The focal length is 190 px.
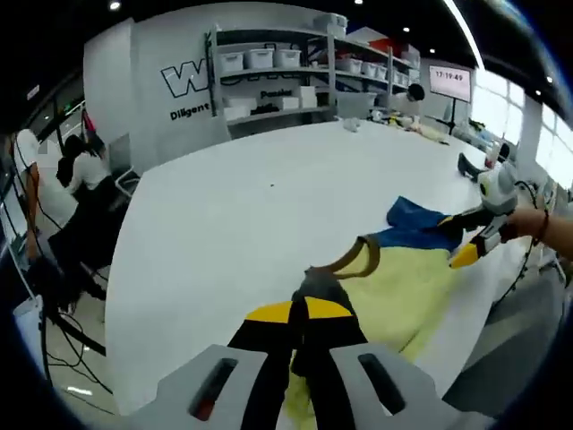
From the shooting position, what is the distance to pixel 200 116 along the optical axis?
2065 millimetres

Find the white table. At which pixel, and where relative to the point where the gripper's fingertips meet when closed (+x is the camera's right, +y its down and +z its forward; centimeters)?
(233, 215), offset (-12.8, -4.8, 29.5)

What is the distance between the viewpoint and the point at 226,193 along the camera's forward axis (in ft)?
1.640

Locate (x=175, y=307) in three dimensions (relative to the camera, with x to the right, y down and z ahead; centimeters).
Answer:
(-18.5, 15.0, 23.8)

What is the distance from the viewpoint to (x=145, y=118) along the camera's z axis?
162.5 centimetres

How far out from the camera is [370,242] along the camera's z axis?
0.319m

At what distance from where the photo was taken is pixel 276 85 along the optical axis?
2.354m

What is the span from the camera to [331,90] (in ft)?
6.960

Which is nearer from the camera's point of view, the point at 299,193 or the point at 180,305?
the point at 180,305

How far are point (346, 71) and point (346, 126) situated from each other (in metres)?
2.160

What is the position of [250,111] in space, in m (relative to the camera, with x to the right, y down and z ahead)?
(-0.477, -1.215, 1.978)

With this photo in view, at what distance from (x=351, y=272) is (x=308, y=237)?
0.353 ft

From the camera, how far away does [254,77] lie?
6.995 feet

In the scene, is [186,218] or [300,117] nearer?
[186,218]

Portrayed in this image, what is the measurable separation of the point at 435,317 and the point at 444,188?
1.549ft

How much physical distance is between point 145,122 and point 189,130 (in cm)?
161.2

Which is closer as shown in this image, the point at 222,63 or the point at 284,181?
the point at 284,181

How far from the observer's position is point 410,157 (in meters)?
0.674
